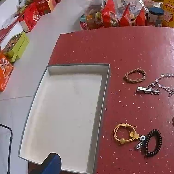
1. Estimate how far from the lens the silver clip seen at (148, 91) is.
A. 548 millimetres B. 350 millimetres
B. 350 millimetres
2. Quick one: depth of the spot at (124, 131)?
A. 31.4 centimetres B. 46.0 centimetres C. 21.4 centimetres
A. 31.4 centimetres
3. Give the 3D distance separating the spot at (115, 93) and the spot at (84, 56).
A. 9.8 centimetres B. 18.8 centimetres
B. 18.8 centimetres
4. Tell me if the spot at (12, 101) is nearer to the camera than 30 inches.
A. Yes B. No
B. No
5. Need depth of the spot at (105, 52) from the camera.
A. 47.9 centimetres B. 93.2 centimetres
A. 47.9 centimetres
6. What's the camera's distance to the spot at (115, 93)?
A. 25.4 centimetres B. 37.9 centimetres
B. 37.9 centimetres
